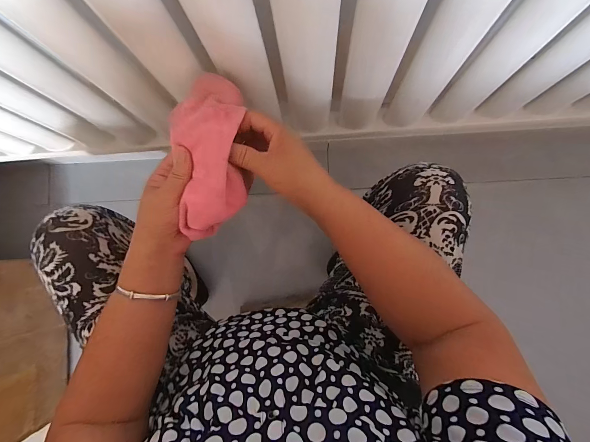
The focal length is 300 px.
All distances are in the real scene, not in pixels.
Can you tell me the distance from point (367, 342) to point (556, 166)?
74.8cm

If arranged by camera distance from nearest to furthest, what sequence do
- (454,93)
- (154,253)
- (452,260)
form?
(154,253), (452,260), (454,93)

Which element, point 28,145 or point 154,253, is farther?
point 28,145

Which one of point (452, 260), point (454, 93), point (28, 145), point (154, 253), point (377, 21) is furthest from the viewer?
point (28, 145)

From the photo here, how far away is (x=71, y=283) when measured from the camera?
36.8cm

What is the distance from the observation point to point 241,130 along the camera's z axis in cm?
32.1

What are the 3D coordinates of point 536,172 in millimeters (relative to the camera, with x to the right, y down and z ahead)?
(649, -129, 802)

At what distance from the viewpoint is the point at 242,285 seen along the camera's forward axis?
2.897 ft

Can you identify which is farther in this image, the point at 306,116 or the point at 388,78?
the point at 306,116

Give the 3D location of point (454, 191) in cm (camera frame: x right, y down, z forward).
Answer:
(17.7, -3.3, 33.1)

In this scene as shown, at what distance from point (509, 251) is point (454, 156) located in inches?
11.19

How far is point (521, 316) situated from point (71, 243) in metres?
0.90

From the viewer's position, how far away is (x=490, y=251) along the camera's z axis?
2.643 feet

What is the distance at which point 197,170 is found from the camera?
306 millimetres

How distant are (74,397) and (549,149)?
1.05m

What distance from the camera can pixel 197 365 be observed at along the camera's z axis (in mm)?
370

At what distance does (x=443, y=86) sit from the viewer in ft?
1.28

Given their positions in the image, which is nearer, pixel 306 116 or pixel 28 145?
pixel 306 116

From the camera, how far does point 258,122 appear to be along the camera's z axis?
12.13 inches

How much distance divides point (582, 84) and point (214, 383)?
1.941 ft

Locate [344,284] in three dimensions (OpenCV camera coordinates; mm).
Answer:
(68, 89, 414)

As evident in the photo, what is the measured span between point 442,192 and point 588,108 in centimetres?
34.1

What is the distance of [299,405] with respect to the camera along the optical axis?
27.6 centimetres
